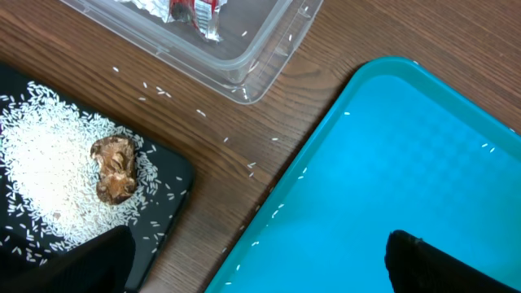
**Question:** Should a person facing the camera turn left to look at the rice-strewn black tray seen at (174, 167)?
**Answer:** No

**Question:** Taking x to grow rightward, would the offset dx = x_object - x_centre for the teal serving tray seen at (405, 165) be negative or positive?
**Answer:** Positive

